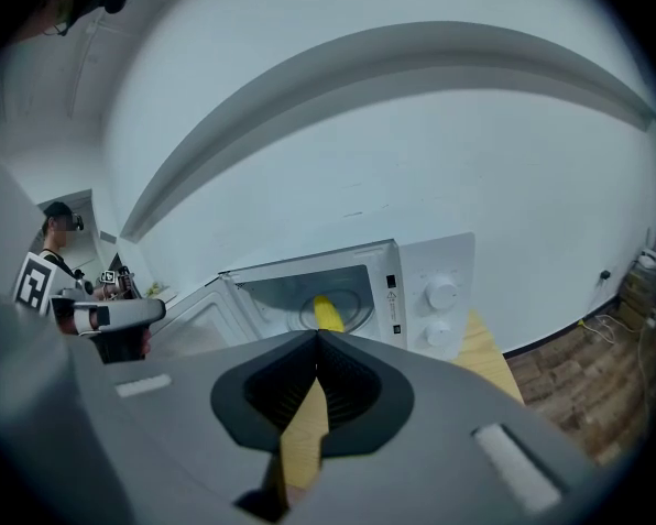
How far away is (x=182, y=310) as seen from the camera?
232mm

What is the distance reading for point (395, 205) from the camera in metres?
0.521

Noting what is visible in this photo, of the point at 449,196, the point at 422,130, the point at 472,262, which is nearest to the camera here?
the point at 472,262

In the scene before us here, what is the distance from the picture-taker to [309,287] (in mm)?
579

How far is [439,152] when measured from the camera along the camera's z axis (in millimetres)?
414

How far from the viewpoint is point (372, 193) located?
52.3 centimetres

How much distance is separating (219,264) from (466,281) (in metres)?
1.043

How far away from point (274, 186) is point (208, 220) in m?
0.460

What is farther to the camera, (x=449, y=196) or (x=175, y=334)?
(x=449, y=196)

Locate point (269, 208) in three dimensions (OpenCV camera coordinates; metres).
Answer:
(-0.241, -0.220, 0.636)

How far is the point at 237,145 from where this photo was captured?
552 mm

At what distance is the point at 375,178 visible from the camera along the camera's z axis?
502 millimetres

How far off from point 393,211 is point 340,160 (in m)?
0.251

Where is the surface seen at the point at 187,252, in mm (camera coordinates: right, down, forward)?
(-934, -54, 904)

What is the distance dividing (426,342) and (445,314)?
62 millimetres

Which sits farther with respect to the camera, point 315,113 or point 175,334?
point 315,113

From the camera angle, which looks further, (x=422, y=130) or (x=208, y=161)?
(x=208, y=161)

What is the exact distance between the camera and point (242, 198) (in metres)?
0.648

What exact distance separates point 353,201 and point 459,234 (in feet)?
1.413

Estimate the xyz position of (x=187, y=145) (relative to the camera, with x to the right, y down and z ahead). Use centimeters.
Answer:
(-60.4, -49.7, 48.2)

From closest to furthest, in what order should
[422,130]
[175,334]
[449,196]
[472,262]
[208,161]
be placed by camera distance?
[472,262], [175,334], [422,130], [449,196], [208,161]

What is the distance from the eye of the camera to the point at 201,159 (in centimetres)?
61.0

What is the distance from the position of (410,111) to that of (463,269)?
533mm
